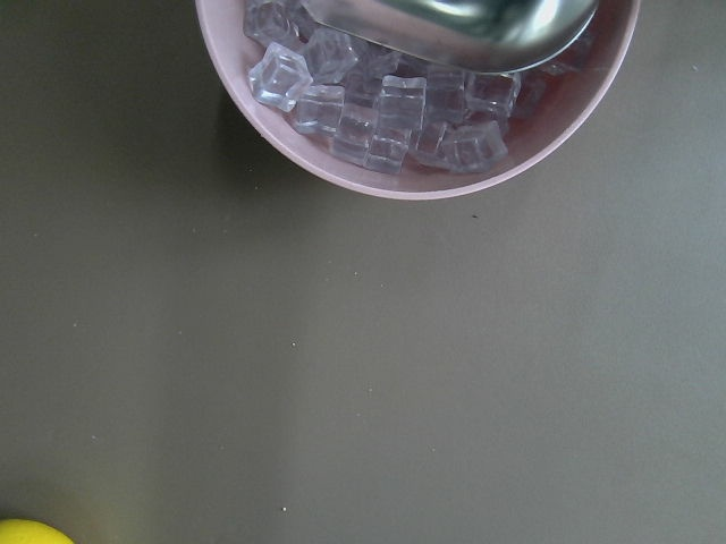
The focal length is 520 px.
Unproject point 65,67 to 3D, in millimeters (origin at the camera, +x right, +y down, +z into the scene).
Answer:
(-190, -129, 332)

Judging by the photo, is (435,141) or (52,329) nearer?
(435,141)

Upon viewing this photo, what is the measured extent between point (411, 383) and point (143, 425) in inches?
7.23

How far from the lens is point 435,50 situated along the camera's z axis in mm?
246

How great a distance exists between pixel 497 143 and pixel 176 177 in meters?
0.202

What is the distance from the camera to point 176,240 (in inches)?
13.48

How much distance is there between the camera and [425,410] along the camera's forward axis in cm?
35.2

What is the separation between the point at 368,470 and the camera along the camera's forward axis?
0.357 meters

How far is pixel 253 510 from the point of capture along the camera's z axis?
0.361 m

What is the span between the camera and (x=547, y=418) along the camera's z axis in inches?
13.87

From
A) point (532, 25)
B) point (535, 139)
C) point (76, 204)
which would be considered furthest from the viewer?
point (76, 204)

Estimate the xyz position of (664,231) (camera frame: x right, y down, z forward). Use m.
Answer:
(0.194, -0.025, 0.339)

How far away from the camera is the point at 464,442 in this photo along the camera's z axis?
1.163 feet

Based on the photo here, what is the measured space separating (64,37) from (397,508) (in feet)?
1.238

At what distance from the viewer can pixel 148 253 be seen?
0.344 meters

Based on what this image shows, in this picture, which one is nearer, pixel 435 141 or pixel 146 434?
pixel 435 141

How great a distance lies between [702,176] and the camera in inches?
13.21

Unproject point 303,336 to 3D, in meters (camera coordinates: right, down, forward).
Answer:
(-0.040, 0.044, 0.348)

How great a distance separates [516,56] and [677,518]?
328 mm

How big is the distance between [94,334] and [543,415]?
1.001 feet

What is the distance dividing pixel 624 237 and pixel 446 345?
0.135m

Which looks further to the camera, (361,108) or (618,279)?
(618,279)

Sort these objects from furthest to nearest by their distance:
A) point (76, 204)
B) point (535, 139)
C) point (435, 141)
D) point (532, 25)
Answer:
point (76, 204), point (435, 141), point (535, 139), point (532, 25)
